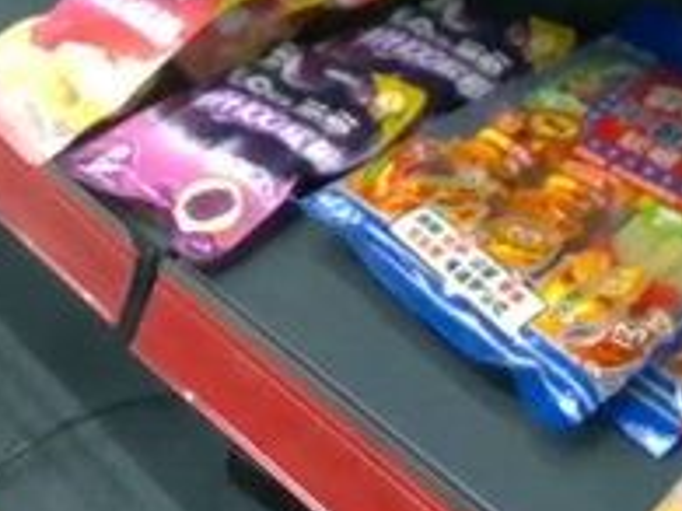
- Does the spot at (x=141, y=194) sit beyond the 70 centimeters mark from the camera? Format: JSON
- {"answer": false}
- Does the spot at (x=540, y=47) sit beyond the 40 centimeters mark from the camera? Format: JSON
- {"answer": true}
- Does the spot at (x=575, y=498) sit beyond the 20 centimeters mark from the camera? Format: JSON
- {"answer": true}
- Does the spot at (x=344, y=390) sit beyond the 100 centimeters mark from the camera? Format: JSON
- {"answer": false}
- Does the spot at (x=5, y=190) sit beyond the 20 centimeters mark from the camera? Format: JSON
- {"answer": true}
